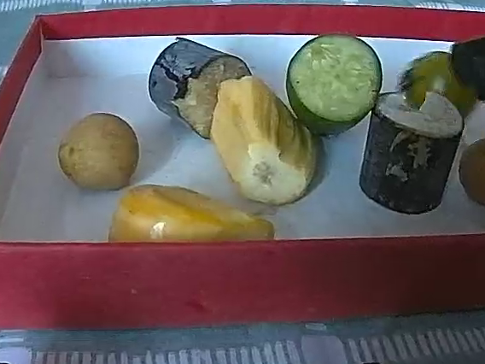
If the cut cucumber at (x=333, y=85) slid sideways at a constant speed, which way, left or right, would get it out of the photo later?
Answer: left
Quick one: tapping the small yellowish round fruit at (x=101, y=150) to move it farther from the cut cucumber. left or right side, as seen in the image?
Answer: right
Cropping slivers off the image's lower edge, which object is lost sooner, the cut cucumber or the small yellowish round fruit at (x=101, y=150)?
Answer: the small yellowish round fruit
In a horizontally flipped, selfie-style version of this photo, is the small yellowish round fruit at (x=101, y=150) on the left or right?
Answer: right
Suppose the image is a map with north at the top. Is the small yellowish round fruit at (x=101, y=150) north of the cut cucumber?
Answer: no
